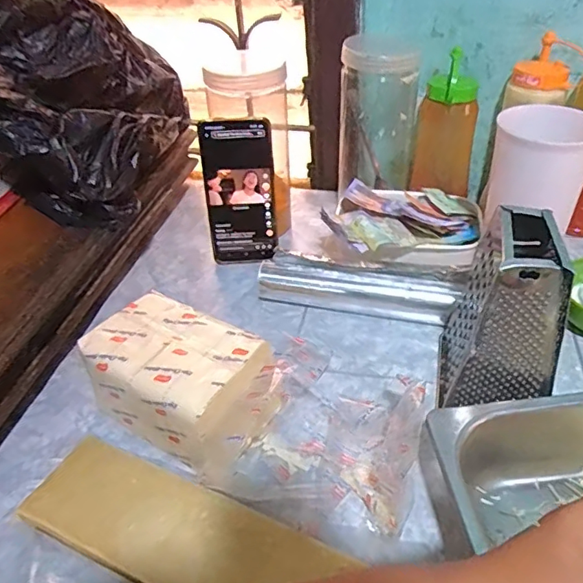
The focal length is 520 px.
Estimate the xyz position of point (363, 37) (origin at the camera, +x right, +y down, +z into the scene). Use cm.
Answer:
(8.8, -30.6, 60.8)

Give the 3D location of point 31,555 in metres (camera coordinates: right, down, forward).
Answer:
(-0.177, 0.180, 0.371)

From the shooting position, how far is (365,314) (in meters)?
0.545

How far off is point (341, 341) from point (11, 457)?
30.1cm

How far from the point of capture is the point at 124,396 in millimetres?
415

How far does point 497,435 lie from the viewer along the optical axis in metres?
0.376

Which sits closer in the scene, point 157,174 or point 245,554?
point 245,554

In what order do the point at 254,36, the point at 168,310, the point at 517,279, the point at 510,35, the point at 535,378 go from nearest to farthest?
the point at 517,279, the point at 535,378, the point at 168,310, the point at 510,35, the point at 254,36

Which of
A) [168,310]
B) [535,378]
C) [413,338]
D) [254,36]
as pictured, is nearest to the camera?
[535,378]

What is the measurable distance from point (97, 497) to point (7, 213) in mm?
344

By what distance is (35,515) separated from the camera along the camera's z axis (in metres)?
0.387

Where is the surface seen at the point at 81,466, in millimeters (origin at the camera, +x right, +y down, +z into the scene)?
(-159, 133, 409)

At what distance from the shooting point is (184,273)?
0.616 m

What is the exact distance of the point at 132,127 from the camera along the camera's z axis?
1.866ft

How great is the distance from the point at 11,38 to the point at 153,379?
430 mm

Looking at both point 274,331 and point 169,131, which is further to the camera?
point 169,131

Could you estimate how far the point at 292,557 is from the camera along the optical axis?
13.59 inches

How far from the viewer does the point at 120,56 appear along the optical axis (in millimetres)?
602

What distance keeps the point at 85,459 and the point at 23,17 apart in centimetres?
45.9

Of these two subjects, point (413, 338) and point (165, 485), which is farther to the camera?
point (413, 338)

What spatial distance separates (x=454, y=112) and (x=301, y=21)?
0.857 feet

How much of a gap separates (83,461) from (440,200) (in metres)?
0.451

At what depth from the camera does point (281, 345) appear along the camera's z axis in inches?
19.84
